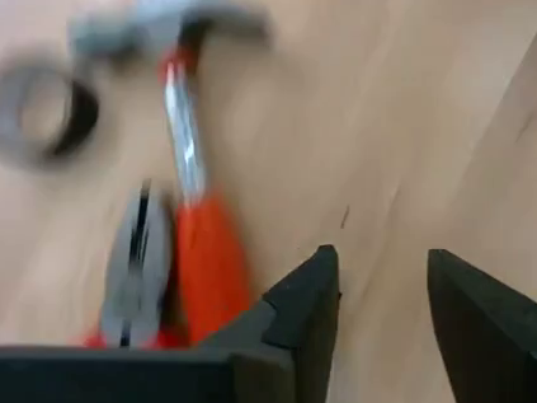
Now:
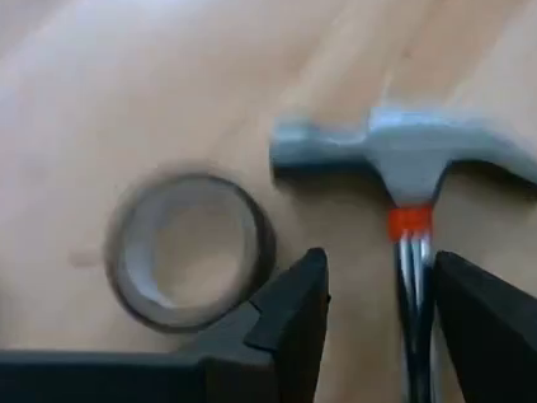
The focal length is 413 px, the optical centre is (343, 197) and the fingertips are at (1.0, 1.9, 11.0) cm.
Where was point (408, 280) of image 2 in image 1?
[171, 115]
